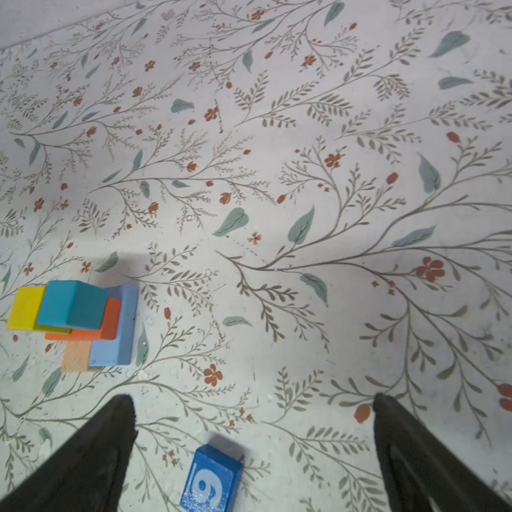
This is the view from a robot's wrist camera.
[request] What lateral offset separates the light blue block from the gripper's fingertips?
[reply] left by 105 millimetres
[request] How far away from the viewer does the light blue block sit?
[reply] roughly 226 millimetres
